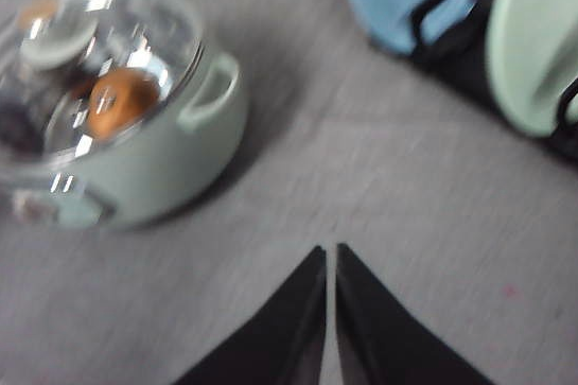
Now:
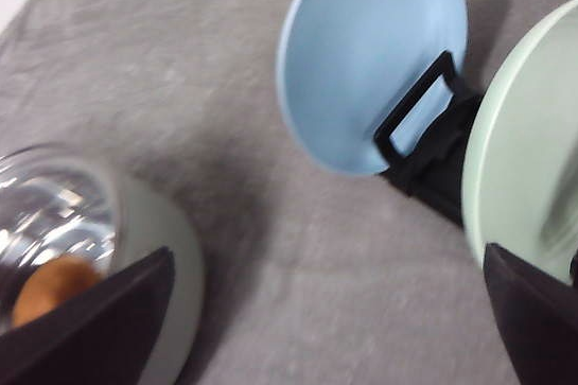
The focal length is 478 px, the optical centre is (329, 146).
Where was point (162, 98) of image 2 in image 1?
out of view
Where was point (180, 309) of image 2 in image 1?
[235, 115]
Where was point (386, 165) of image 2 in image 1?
[415, 44]
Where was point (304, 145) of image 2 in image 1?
[362, 0]
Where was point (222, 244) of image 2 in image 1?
[260, 96]
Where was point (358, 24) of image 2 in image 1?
out of view
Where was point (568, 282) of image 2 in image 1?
[548, 130]
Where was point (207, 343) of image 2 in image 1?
[242, 162]
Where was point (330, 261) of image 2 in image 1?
[354, 115]
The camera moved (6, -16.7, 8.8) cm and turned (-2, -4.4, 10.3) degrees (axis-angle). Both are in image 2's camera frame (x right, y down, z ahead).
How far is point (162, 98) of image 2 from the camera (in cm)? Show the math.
Same point in image 1: out of view, so can't triangulate
Estimated depth ~ 63.1 cm
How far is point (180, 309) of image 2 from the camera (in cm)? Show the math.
Same point in image 1: (235, 115)
Lens distortion: small
Corrected for the turn = (235, 115) rotated by (2, 4.4, -10.3) degrees = (267, 113)
Parallax in y = 113 - 309 = -196 px
Pixels from centre = 113 - 146 = -33 px
Depth = (focal length * move down - pixels from centre * move ahead) / parallax = (478 * (-16.7) - (-33) * 8.8) / (-196) = (-7982.6 - (-290.4)) / (-196) = -7692.2 / (-196) = 39.2 cm
